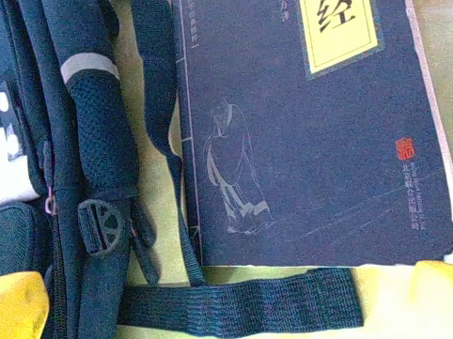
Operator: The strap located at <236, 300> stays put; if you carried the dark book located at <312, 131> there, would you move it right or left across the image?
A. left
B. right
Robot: A
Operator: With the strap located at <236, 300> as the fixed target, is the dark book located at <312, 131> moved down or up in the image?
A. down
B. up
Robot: A
